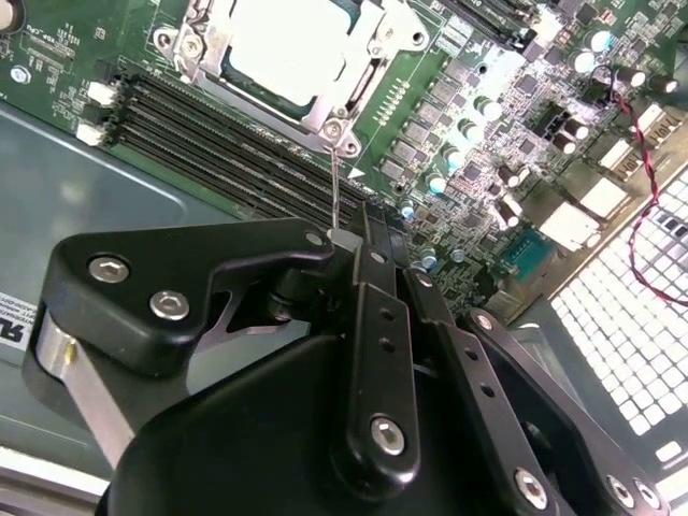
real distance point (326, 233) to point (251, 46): 102 millimeters
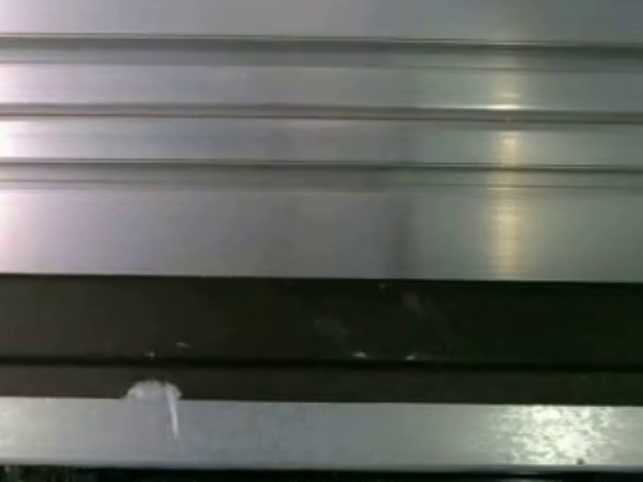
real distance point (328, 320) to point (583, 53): 222 millimeters
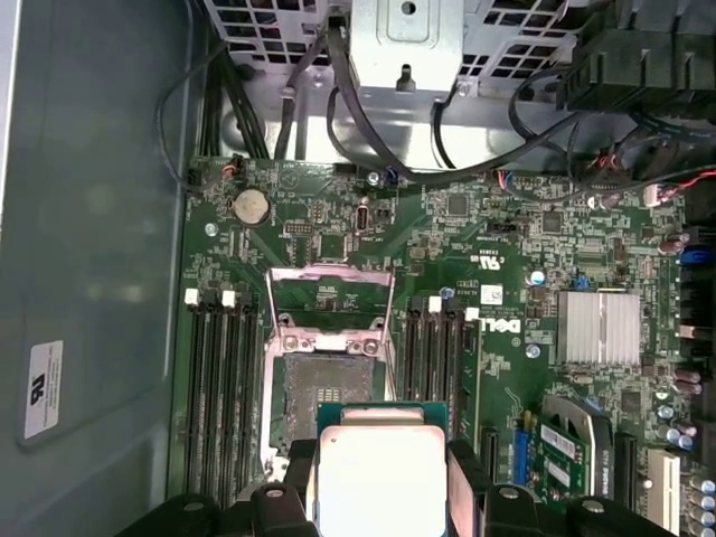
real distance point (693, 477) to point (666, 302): 103 millimeters
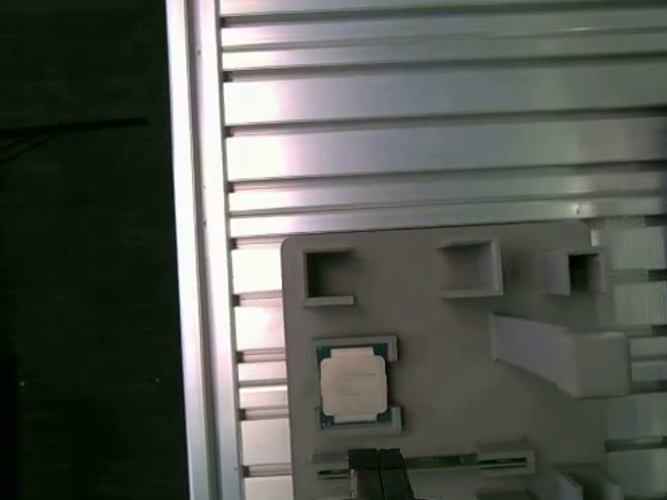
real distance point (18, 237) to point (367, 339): 1151 millimeters
